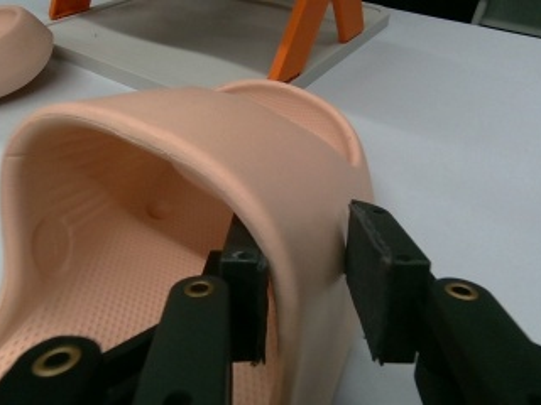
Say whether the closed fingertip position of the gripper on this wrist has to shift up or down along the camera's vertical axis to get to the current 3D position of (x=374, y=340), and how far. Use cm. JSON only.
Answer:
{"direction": "down", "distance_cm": 2.0}

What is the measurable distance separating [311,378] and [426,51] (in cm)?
33.1

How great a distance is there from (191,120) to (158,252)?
0.255 feet

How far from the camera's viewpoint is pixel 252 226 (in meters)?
0.070

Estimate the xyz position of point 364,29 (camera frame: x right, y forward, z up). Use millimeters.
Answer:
(86, 334, 159)

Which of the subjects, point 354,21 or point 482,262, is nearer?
point 482,262

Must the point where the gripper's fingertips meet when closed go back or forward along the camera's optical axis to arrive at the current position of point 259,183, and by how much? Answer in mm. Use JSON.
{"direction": "back", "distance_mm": 40}

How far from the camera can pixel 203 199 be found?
164 millimetres

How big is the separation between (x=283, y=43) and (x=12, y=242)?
190mm

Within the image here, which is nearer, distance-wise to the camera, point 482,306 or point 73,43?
point 482,306

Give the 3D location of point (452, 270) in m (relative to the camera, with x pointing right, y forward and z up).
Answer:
(0.077, 0.155, -0.029)

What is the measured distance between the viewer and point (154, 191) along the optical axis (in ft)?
0.470

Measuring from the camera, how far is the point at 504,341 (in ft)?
0.173

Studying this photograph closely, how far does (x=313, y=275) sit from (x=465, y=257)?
0.370 feet

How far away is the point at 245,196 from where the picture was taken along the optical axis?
69mm

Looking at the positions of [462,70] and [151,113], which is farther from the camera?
[462,70]

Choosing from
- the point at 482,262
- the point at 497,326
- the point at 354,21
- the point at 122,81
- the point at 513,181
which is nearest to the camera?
the point at 497,326

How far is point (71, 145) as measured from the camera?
93 millimetres

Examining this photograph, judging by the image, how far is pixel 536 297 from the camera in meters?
0.146

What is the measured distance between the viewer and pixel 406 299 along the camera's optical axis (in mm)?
67

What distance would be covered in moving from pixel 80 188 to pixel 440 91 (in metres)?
0.260

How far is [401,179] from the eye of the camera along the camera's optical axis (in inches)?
7.78

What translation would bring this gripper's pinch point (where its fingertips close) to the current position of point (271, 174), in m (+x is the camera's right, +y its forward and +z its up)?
(-0.009, -0.035, 0.012)

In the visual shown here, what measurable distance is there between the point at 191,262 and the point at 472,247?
124mm

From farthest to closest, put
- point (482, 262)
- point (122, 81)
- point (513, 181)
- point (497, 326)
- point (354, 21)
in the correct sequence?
point (354, 21) > point (122, 81) > point (513, 181) > point (482, 262) > point (497, 326)

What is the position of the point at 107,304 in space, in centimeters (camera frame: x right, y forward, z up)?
(-5.3, 11.8, -3.3)

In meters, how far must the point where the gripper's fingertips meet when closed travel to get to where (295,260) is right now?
0.041
